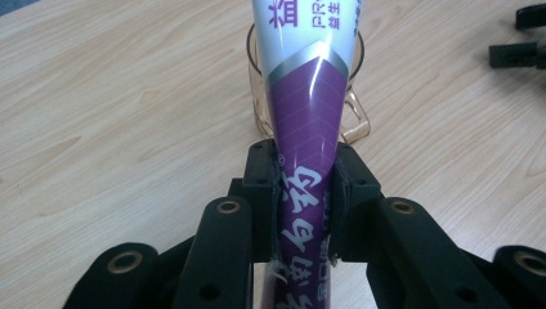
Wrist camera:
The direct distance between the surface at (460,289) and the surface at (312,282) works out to 2 inches.
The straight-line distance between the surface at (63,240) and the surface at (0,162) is 4 inches.
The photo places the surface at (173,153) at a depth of 10 inches.
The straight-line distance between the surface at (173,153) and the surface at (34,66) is 7 inches.
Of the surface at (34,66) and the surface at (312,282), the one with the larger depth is the surface at (34,66).
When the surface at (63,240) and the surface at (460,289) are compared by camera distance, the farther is the surface at (63,240).
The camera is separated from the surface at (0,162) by 10 inches.
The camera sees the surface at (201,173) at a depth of 10 inches.
